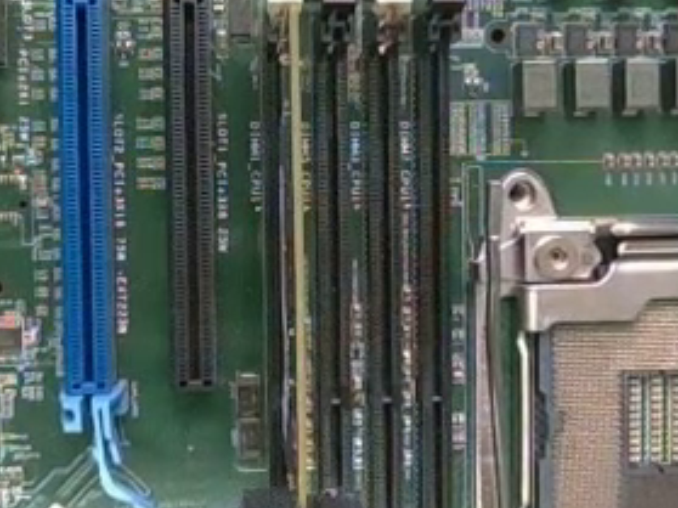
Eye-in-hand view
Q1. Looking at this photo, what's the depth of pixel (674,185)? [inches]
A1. 8 inches

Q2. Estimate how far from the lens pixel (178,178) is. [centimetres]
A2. 19 centimetres

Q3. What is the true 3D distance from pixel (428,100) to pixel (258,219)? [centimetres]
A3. 4 centimetres

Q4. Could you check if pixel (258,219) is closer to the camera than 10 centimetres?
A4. No

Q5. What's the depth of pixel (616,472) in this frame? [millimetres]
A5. 206 millimetres

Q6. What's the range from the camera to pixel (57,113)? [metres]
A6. 0.18 metres

